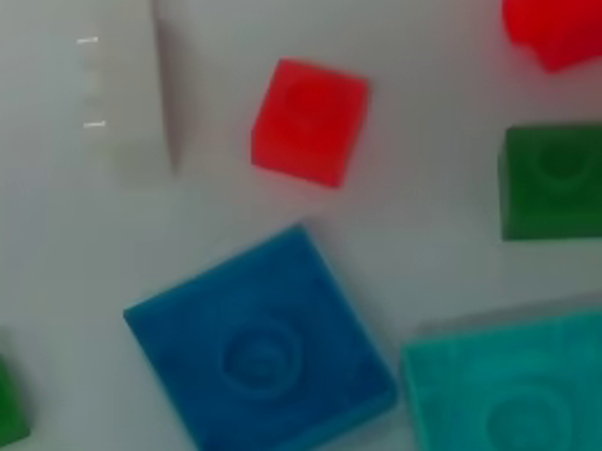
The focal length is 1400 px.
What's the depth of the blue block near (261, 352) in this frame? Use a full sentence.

The blue block near (261, 352) lies at roughly 219 millimetres from the camera.

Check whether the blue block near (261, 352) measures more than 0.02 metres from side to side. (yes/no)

Yes.

